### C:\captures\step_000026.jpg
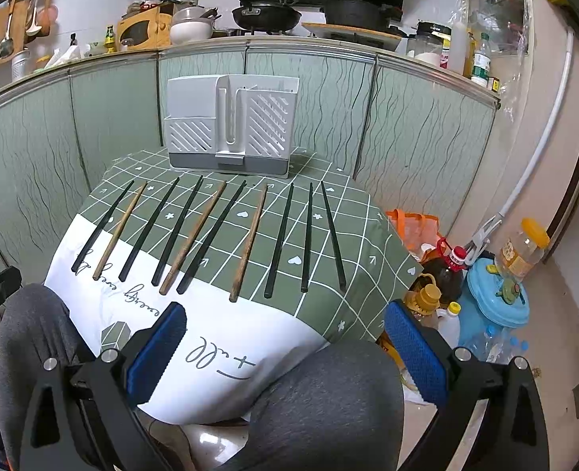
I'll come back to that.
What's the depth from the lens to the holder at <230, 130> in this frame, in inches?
15.6 inches
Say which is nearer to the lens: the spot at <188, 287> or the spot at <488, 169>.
The spot at <188, 287>
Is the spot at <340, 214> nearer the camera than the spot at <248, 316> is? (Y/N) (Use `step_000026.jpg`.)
N
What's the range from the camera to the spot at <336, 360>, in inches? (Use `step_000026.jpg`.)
8.5 inches
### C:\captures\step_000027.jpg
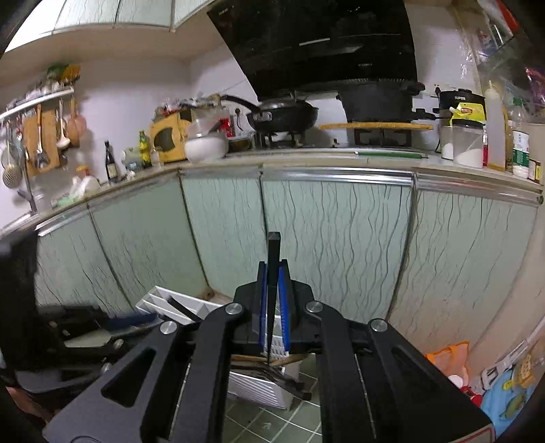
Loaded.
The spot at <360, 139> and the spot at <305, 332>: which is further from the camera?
The spot at <360, 139>
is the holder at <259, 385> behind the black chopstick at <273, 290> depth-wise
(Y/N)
Y
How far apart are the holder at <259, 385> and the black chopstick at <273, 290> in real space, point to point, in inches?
6.7 inches
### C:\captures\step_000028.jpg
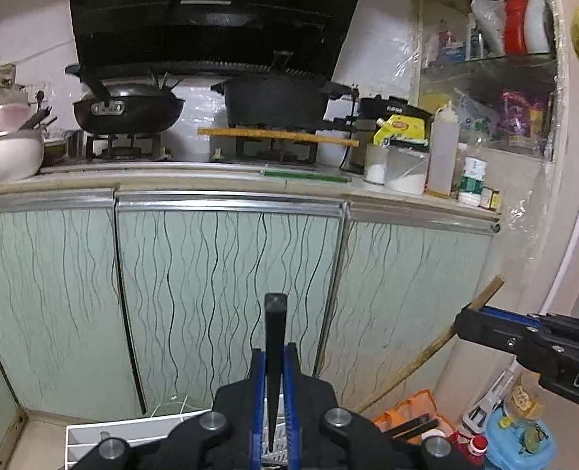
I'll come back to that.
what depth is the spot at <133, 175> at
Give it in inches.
21.8 inches
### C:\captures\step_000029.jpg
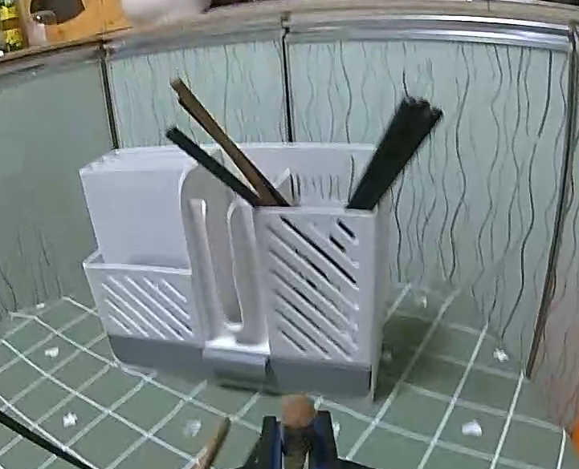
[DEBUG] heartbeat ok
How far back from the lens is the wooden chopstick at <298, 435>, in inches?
4.3 inches
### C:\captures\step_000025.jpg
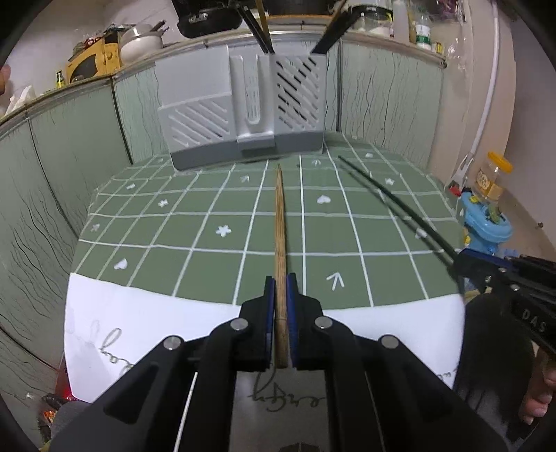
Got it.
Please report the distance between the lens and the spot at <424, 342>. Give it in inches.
4.1 inches
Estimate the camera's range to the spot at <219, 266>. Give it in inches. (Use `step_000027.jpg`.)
38.3 inches
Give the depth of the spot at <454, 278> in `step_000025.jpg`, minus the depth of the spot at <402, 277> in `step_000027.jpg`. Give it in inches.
-13.6 inches
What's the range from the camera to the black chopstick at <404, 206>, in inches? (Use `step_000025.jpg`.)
7.8 inches
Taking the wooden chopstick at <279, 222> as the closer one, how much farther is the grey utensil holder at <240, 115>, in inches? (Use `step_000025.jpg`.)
3.1 inches
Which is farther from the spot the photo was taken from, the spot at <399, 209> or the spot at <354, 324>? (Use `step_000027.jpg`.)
The spot at <399, 209>
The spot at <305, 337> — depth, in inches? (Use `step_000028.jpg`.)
28.0 inches
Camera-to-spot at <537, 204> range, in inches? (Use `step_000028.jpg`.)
22.6 inches
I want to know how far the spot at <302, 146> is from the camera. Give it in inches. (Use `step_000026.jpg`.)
33.5 inches
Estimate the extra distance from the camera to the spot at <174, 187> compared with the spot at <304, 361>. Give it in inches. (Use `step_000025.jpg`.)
8.0 inches
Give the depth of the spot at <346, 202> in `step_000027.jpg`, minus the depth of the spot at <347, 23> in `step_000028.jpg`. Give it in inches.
-12.9 inches
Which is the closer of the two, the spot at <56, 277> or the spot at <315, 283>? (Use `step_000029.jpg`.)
The spot at <315, 283>
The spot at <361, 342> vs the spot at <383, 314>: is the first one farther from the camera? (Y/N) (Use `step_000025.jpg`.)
N
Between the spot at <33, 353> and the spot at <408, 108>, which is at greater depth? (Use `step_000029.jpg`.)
The spot at <33, 353>
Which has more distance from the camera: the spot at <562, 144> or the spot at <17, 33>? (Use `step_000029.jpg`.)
The spot at <17, 33>
